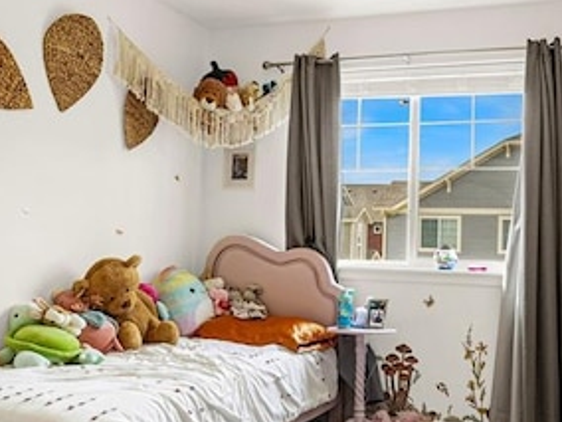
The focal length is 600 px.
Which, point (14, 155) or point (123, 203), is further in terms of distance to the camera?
point (123, 203)

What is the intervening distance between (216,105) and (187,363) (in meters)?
1.81

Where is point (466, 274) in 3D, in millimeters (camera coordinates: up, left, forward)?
(-375, -1106, 3399)

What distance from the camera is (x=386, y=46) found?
373 centimetres

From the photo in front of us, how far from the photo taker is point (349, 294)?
3520 millimetres

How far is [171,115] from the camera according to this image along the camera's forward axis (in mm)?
3896

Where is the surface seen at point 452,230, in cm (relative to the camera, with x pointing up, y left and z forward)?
(-12, -108, 361)

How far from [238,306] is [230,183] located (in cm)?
93

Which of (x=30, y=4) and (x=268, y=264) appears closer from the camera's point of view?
(x=30, y=4)

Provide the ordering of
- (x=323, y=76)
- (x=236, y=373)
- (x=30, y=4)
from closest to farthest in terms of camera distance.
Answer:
(x=236, y=373) < (x=30, y=4) < (x=323, y=76)

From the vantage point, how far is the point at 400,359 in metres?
3.56

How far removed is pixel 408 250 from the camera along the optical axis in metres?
3.71

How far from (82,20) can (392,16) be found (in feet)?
5.62

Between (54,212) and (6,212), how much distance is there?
0.25 m

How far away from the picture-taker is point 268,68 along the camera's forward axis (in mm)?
4095

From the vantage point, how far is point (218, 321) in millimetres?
3574

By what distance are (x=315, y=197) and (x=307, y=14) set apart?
1.14 meters

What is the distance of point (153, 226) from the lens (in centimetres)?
389

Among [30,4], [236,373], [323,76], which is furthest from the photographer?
[323,76]

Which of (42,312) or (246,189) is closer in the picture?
(42,312)

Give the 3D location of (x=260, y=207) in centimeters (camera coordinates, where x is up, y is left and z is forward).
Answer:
(2, 11, 409)

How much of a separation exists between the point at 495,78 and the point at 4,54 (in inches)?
99.0

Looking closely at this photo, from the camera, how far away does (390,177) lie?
3830mm
